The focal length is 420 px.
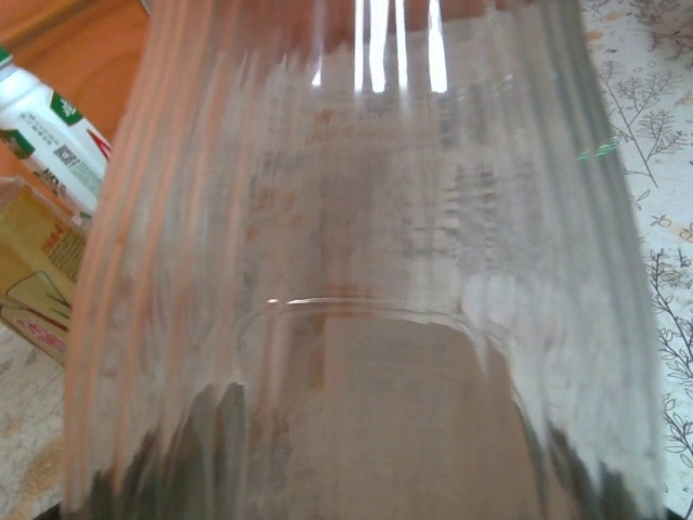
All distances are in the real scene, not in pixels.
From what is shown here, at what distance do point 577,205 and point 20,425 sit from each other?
41.6 centimetres

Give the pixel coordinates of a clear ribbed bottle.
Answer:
(368, 271)

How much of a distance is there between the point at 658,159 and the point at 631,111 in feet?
0.200

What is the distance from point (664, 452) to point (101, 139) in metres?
0.437

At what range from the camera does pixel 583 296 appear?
0.705 feet

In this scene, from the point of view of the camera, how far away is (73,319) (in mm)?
259

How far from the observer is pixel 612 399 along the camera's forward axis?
181 millimetres

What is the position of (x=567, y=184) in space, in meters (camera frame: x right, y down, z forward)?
(0.138, -0.046, 0.263)

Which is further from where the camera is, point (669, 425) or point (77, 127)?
point (77, 127)

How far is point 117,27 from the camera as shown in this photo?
0.662m

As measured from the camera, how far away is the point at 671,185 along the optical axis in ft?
0.821

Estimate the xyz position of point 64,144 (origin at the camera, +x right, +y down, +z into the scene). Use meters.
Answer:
(-0.229, -0.093, 0.338)

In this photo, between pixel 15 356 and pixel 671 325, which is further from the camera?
pixel 15 356

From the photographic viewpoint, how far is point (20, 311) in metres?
0.240

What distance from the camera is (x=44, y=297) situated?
0.241 metres

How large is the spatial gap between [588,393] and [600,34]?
1.206 feet

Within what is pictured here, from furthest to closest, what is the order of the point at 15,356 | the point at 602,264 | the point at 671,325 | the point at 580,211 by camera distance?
the point at 15,356, the point at 580,211, the point at 602,264, the point at 671,325

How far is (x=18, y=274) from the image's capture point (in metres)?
0.229
